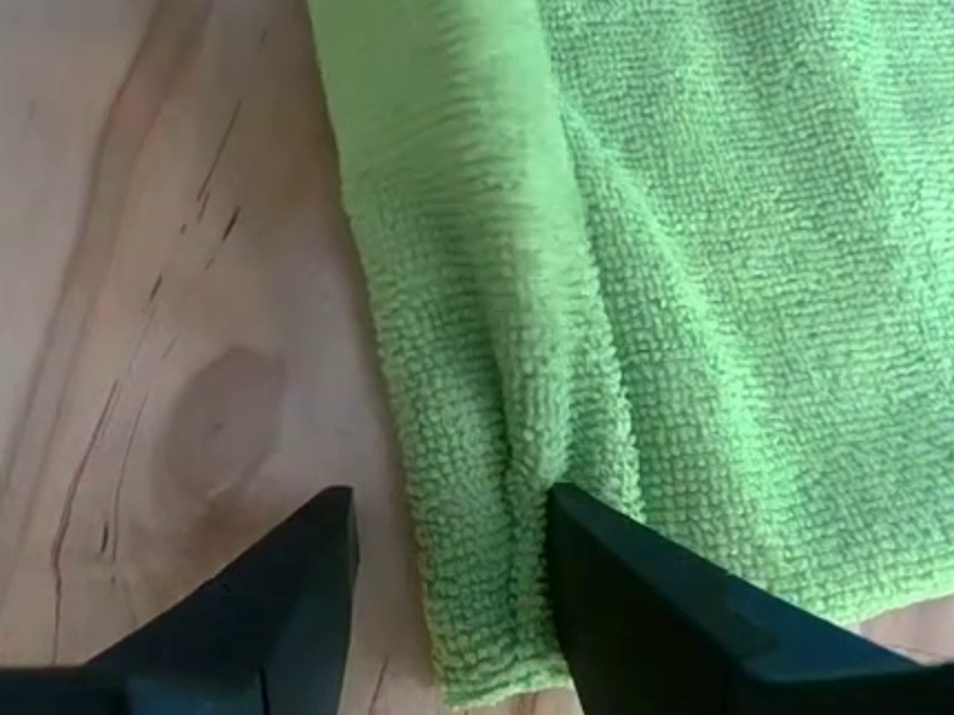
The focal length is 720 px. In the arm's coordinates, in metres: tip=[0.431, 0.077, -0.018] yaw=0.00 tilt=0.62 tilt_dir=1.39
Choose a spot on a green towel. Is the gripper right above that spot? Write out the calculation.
Green towel: at (716, 200)
Spot straight below the gripper: (454, 516)
Gap right in the image ≈ 0.047 m
Gap up in the image ≈ 0.054 m
Image right, in the arm's axes = (cos(yaw), sin(yaw)) = (cos(0.00), sin(0.00)) = (1.000, 0.000)
Image up, in the arm's axes = (-sin(yaw), cos(yaw)) = (0.000, 1.000)
Move = gap right × image right + gap up × image up = 0.047 × (1.000, 0.000) + 0.054 × (0.000, 1.000) = (0.047, 0.054) m
Target = tip + move = (0.431, 0.077) + (0.047, 0.054) = (0.478, 0.131) m
Distance to move = √(0.047² + 0.054²) = 0.072 m
Lined up (within 0.02 m)? 0.072 ≥ 0.02, so no
